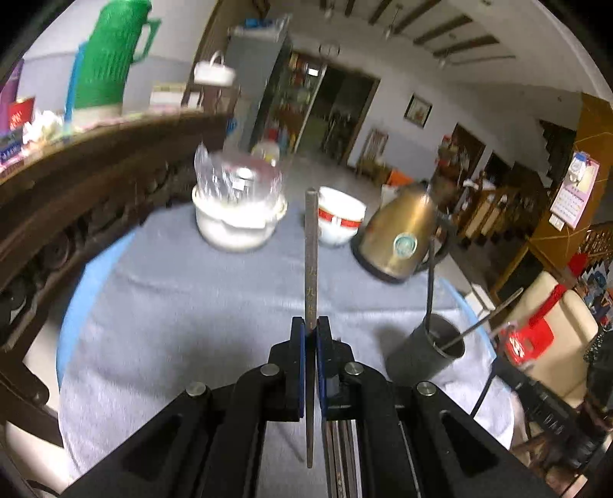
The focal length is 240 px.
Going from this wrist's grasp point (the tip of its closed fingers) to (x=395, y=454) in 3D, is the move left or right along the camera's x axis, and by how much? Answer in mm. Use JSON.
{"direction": "right", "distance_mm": 23}

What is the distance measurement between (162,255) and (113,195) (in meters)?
0.145

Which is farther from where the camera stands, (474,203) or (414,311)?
(474,203)

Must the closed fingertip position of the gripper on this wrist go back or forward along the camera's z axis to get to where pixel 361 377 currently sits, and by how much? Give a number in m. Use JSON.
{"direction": "back", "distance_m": 0.055}

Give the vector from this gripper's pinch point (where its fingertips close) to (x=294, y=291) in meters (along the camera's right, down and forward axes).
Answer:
(-0.019, 0.013, 0.260)

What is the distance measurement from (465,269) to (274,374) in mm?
2989

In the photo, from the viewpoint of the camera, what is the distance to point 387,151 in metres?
4.010

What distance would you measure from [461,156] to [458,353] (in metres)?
5.332

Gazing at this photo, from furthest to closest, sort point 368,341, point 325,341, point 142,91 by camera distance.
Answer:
point 142,91, point 368,341, point 325,341

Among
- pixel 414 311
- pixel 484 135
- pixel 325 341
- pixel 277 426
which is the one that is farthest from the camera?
pixel 484 135

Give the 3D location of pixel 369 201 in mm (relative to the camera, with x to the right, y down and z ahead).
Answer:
(887, -852, 3127)

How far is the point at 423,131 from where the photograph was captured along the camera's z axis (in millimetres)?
3689

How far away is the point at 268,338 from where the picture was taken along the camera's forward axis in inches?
11.93

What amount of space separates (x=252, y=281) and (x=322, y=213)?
0.678ft

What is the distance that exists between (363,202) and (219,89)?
7.616 feet

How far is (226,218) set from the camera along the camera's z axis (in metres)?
0.348

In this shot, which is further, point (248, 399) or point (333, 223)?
point (333, 223)

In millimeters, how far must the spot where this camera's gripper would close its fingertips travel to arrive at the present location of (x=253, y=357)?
176

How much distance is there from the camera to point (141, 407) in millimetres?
167

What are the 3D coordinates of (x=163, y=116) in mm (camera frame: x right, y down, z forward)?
(-293, -300, 347)

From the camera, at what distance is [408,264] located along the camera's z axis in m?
0.468

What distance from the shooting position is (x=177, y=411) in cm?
5.5

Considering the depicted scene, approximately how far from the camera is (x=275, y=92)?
8.253 ft

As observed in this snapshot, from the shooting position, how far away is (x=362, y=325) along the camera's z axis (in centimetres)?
37.7

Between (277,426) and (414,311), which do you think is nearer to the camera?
(277,426)

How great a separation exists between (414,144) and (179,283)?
4.865 meters

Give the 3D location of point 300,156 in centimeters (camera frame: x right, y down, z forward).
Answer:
(-9.8, -196.8, 403.5)
